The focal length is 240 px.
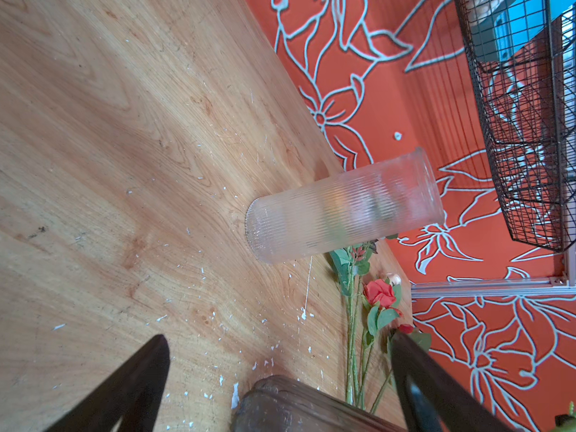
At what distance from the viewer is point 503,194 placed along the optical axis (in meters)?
0.498

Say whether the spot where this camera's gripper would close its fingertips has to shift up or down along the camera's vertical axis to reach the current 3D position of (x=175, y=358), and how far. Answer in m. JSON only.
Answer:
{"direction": "down", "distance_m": 0.066}

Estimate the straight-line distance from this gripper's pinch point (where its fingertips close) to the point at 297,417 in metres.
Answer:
0.165

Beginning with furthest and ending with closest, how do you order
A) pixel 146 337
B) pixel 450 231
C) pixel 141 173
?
1. pixel 450 231
2. pixel 141 173
3. pixel 146 337

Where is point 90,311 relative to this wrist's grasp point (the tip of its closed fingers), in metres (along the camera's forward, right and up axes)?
(0.072, -0.135, -0.015)

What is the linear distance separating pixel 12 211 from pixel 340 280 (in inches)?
15.73

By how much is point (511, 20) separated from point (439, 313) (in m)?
0.798

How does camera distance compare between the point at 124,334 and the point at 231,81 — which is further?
the point at 231,81

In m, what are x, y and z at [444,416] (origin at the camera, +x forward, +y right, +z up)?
(0.069, 0.042, -0.050)

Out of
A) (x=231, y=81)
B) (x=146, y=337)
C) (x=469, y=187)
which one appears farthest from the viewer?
(x=469, y=187)

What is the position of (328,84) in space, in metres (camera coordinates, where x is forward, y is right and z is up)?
(0.502, 0.084, 0.258)

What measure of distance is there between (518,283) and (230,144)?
0.909m

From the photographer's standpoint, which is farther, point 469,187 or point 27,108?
point 469,187

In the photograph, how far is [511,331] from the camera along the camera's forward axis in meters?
0.709

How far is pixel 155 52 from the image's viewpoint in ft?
0.816

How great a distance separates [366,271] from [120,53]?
47.6 centimetres

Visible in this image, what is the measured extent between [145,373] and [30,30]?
0.810 ft

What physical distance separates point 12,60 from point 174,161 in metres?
0.124

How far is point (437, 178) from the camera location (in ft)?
1.935

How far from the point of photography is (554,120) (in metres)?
0.430

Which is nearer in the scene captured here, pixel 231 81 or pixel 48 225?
pixel 48 225

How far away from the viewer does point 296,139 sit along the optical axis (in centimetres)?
44.9

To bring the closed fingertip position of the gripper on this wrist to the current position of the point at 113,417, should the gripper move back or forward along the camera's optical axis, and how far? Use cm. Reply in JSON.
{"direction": "back", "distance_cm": 3.1}

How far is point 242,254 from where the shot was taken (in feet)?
0.947

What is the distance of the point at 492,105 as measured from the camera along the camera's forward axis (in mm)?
453

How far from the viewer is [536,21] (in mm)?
263

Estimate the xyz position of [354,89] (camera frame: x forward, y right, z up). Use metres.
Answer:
(0.497, 0.135, 0.244)
